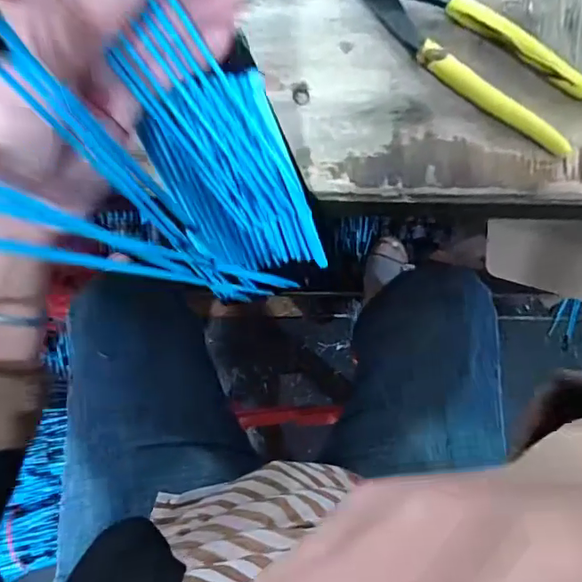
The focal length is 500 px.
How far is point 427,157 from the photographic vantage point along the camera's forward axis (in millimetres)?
300

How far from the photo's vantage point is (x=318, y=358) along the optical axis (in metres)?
1.052

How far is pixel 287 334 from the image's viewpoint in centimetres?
106.4

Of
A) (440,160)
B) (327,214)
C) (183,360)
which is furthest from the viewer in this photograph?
(327,214)

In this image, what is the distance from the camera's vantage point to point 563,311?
1073 mm

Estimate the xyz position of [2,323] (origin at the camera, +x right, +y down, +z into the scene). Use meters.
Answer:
(-0.114, 0.014, 0.201)

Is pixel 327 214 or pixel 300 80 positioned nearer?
pixel 300 80

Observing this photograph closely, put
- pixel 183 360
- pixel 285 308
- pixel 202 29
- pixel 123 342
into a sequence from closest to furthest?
pixel 202 29, pixel 123 342, pixel 183 360, pixel 285 308

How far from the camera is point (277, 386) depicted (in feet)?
3.465

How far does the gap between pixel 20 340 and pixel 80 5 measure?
0.416 feet

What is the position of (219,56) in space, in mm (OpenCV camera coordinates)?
(-27, -87, 198)

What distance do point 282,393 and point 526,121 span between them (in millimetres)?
841

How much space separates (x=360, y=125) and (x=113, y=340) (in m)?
0.263

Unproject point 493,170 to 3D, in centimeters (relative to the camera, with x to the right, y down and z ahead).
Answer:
(12.2, -7.1, 30.1)

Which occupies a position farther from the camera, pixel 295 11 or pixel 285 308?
pixel 285 308

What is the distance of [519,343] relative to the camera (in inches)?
42.82

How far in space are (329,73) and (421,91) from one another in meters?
0.056

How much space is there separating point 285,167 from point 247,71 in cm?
5.5

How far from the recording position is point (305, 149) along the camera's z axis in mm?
301

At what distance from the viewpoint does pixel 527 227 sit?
721mm

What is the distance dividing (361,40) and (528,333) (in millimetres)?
947

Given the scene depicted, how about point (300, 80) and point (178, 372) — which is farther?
point (178, 372)

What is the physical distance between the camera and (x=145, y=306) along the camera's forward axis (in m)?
0.442
